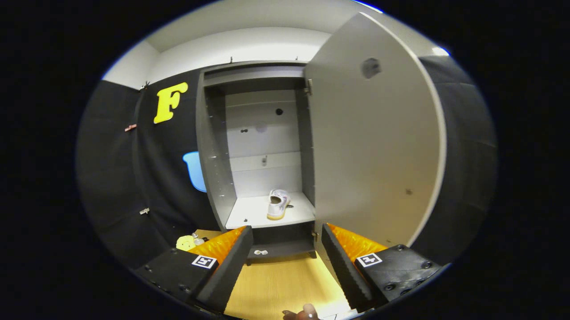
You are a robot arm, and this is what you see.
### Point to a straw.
I don't see the straw anywhere in the frame.

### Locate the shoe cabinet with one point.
(213, 155)

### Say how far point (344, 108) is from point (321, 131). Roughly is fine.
Roughly 5 inches.

